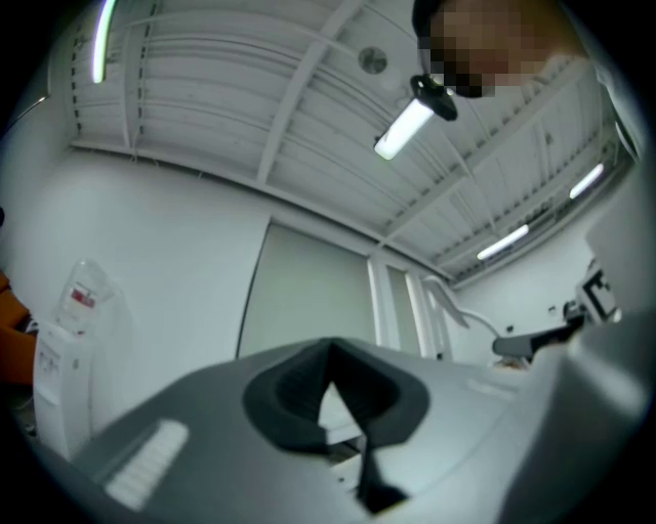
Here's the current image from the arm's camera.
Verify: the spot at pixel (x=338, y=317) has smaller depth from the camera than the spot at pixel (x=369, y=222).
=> Yes.
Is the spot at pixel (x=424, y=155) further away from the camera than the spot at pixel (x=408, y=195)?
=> No.
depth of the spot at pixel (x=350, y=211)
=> Around 2.05 m.
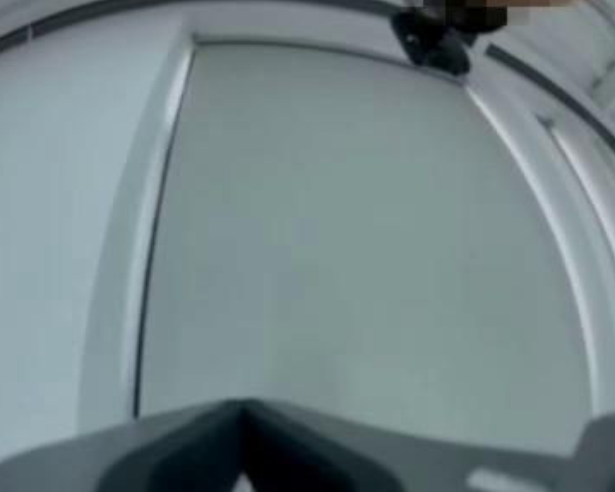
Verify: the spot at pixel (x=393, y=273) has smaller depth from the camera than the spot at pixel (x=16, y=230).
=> No.
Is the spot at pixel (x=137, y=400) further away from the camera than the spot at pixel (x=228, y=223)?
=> No.
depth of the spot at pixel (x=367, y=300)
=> Around 0.61 m.
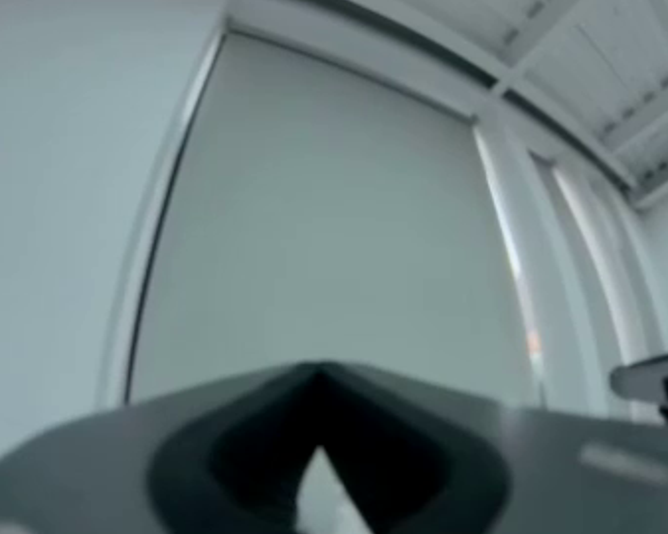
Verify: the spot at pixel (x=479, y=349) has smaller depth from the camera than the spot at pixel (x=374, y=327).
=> No.
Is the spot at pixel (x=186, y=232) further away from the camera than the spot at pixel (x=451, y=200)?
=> No.
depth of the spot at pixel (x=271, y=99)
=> Around 0.97 m.
